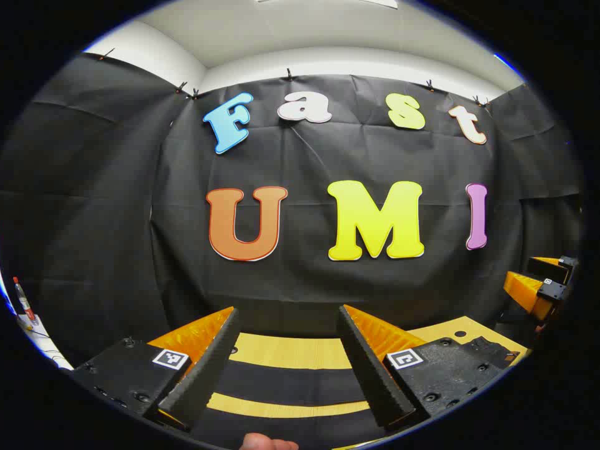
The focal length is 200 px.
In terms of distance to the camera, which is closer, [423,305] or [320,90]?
[423,305]

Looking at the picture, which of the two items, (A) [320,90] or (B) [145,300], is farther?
(A) [320,90]

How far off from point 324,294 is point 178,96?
1.326m

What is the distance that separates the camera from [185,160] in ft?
2.288

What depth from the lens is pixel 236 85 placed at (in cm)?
74.0

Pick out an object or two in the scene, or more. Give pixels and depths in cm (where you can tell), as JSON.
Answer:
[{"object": "wooden table", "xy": [294, 351], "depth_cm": 48.7}, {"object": "dark jeans", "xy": [294, 387]}]

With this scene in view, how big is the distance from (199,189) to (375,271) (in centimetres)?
71.5

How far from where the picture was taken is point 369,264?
1.968ft

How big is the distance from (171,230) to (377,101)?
1032 mm

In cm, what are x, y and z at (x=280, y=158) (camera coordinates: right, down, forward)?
(-6.5, -26.6, 66.5)

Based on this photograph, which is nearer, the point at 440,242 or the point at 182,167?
the point at 440,242

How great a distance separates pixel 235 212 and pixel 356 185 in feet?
1.374

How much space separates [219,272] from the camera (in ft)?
2.133

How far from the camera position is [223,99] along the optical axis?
0.729 metres

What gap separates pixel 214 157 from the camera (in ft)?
2.311

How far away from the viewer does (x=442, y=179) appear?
0.585 meters

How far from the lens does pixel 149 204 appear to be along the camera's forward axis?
65.0 cm

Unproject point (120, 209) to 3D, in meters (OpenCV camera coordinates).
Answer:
(-0.674, -0.072, 0.528)
